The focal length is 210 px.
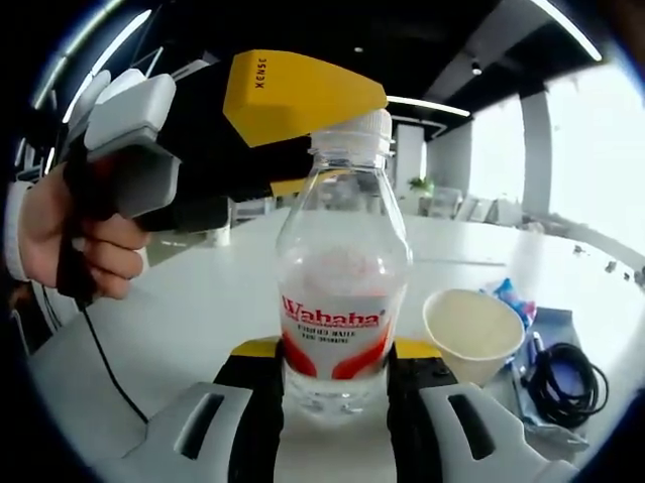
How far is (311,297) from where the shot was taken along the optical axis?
0.226 ft

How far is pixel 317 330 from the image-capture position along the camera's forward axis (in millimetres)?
71

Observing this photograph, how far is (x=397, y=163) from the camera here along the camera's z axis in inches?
190.92

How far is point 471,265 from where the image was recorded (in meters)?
0.367

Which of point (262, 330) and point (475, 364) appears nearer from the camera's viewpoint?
point (475, 364)

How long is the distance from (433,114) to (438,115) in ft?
0.408

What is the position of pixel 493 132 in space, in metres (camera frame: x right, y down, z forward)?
(2.989, -1.971, 2.515)

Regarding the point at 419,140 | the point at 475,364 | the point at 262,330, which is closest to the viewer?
the point at 475,364

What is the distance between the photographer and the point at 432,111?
374.8cm

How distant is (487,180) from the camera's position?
9.462 ft

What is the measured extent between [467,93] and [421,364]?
4.664 m

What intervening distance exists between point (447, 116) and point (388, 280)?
5482 mm

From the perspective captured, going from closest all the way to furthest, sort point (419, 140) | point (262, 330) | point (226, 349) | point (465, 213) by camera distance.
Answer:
point (226, 349) → point (262, 330) → point (465, 213) → point (419, 140)

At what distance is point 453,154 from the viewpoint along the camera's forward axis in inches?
157.11

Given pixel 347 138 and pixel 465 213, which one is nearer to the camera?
pixel 347 138

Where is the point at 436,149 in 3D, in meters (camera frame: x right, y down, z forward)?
(3.020, -2.486, 4.769)

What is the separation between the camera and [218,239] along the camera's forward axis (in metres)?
0.442

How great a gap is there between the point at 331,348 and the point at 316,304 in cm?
2.0

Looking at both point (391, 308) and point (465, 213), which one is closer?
point (391, 308)

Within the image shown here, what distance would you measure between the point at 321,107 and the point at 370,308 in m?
0.063

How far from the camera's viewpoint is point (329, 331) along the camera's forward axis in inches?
2.77

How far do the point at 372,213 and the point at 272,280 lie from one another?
0.862 feet

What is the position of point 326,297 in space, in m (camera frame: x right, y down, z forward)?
(0.001, 0.018, 0.067)
